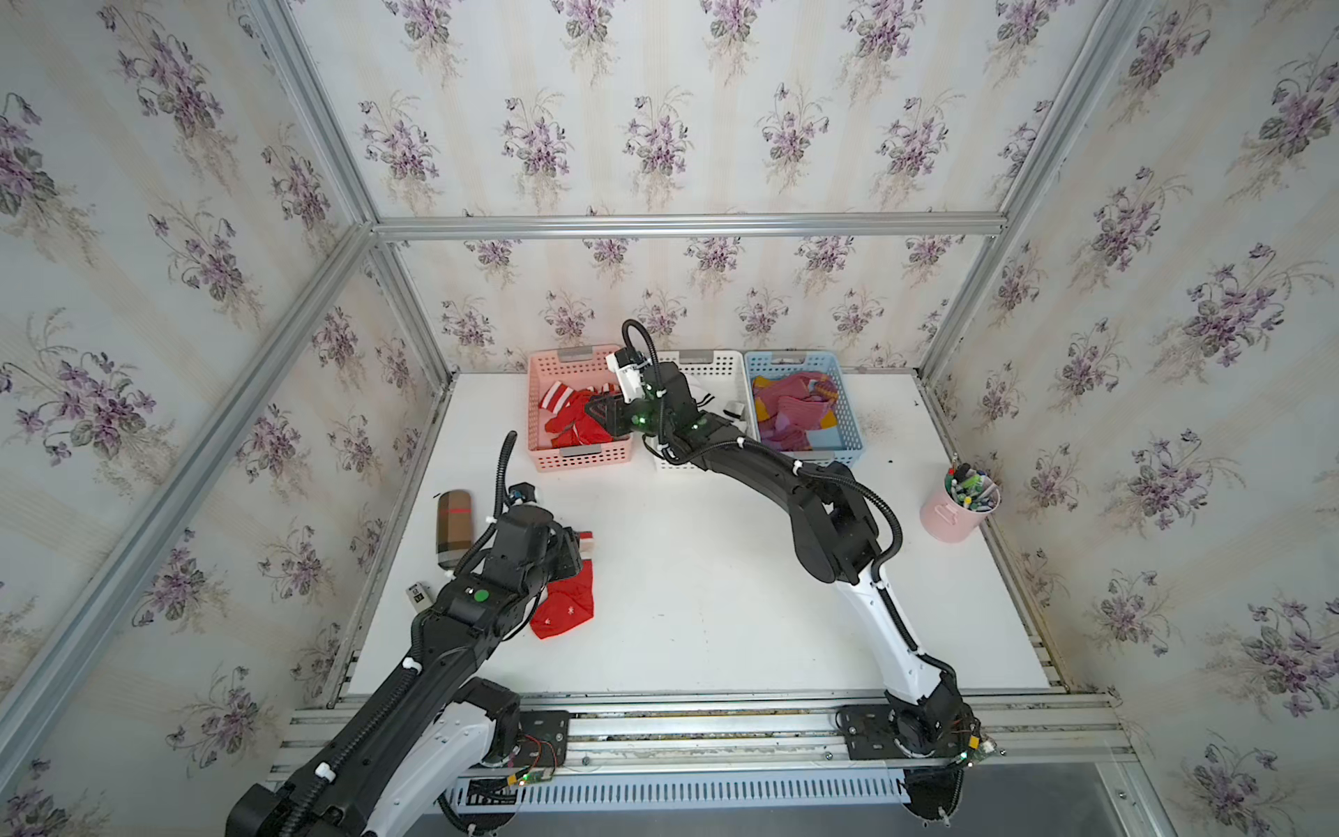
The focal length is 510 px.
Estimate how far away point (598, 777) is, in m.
0.716
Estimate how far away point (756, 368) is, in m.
1.172
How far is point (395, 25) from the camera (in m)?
0.738
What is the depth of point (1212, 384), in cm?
64.3
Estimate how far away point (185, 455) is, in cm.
59.1
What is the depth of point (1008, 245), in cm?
97.8
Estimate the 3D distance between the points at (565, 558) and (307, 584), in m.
0.441
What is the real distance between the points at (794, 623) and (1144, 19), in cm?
101.9
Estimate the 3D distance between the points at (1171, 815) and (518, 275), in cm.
134.8
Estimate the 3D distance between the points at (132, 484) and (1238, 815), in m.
1.316
